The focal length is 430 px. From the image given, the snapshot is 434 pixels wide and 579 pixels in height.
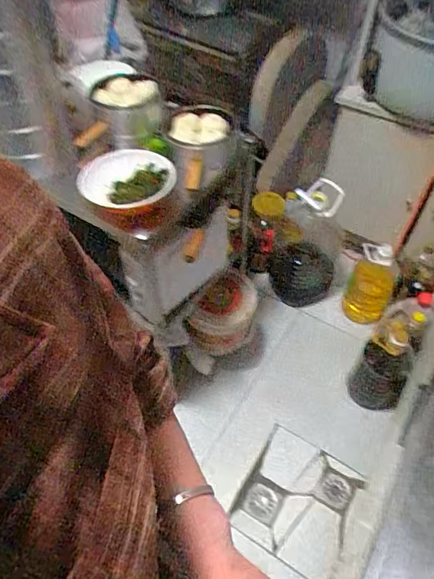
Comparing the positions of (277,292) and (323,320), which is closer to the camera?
(323,320)

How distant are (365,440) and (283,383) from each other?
32.2cm

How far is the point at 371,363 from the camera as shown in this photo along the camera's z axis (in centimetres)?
145.6

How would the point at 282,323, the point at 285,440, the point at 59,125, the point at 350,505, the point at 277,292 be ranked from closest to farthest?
the point at 59,125, the point at 350,505, the point at 285,440, the point at 282,323, the point at 277,292

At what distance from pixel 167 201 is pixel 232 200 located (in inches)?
28.55

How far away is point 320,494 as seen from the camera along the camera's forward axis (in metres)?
1.338

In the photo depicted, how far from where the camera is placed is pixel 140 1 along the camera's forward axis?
171.5 centimetres

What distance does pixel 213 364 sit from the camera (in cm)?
149.6

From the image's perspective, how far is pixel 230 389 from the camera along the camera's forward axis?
1540 mm

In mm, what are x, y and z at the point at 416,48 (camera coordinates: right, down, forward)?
(562, -679, 1224)

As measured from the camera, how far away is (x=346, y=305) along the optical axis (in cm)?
173.1

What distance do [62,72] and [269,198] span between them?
94.2 centimetres

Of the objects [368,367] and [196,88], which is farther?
[196,88]

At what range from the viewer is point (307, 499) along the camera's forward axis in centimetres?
133.0

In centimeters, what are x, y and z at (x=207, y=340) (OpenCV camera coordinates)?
(-3.1, 17.1, 144.5)

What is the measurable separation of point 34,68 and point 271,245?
3.514ft

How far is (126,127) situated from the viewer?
0.953 metres

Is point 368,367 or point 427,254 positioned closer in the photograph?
point 368,367

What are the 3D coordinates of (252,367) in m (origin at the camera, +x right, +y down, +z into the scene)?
(0.126, 0.277, 1.552)

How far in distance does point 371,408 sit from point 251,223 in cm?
79.8

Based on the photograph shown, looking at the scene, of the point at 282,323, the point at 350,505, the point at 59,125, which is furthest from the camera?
the point at 282,323

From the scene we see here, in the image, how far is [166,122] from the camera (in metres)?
1.029

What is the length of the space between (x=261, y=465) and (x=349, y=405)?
363 millimetres
